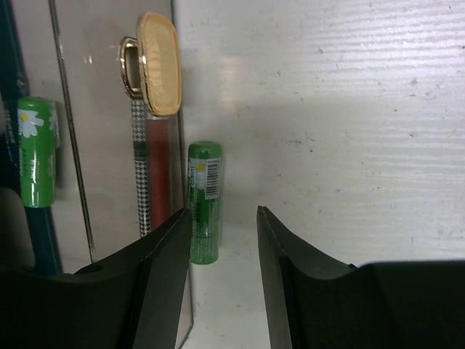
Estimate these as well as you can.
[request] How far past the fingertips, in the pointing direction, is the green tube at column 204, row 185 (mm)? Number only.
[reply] 12
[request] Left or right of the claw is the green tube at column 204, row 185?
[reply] left
